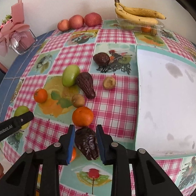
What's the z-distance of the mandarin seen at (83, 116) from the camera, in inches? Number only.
5.5
